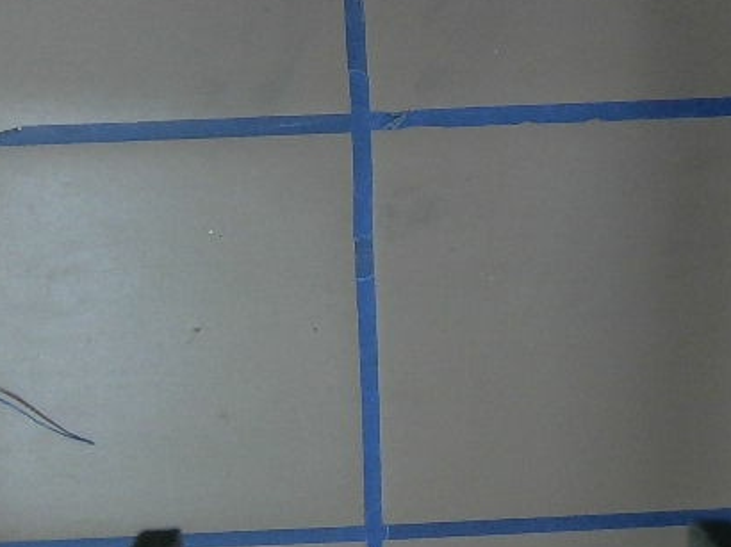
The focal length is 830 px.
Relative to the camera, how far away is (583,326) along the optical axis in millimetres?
464

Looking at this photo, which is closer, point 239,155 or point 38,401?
point 239,155

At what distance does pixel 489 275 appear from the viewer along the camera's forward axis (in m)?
0.45

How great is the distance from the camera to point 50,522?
0.49 metres

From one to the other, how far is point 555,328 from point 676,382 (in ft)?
0.26

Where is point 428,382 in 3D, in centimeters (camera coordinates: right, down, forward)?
(3.6, 6.1, 47.0)

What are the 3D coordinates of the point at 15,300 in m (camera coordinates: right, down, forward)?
(-0.190, 0.014, 0.451)

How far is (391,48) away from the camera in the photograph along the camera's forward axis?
1.381ft

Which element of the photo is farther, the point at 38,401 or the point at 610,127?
the point at 38,401

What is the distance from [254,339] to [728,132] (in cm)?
27.8

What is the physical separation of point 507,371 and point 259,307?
0.14 m

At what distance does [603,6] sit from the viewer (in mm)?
418

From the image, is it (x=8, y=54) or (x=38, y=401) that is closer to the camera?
(x=8, y=54)

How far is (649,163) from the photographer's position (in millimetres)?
440

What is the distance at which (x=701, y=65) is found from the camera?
16.79 inches

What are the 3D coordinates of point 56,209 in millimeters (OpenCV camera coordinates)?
(-164, -34, 439)

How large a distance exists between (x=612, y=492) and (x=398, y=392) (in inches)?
5.58

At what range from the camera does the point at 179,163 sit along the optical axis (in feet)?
1.42

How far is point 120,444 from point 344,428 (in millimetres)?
128

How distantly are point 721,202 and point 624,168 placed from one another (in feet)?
0.19

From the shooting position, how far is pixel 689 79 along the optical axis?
0.43m
